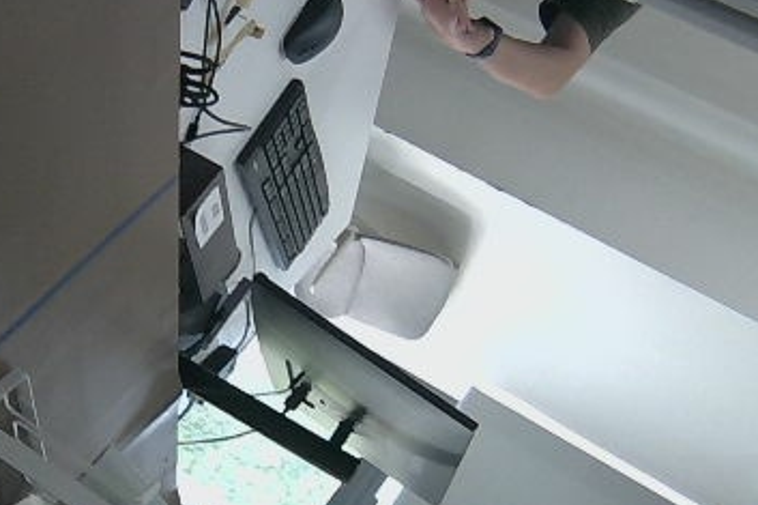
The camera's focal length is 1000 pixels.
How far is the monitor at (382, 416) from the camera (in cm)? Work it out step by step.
Actual size: about 31.3 cm
Edge pixels: (256, 332), (458, 466)
Apparent size = sqrt((458 - 256)^2 + (466 - 332)^2) = 242 px
Distance = focal length * actual size / apparent size = 1000 * 31.3 / 242 = 129.3 cm
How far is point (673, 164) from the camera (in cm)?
243.9
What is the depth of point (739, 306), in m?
2.275
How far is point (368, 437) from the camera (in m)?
1.387
